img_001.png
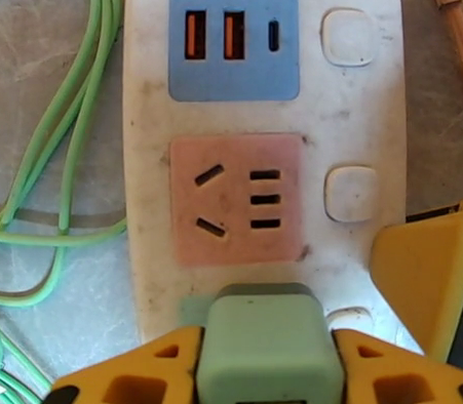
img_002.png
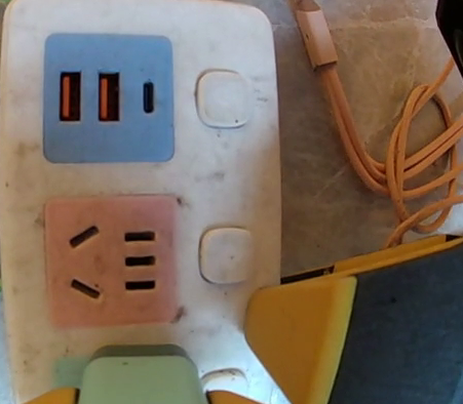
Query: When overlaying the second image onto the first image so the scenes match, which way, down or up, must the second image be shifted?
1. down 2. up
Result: 2
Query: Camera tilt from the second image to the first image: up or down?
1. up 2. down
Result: 2
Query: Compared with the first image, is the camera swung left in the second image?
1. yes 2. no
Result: 2
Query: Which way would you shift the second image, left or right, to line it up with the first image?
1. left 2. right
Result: 2
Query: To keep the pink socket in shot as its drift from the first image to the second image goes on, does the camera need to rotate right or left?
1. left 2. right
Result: 1
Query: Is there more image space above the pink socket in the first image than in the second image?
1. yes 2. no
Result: 2
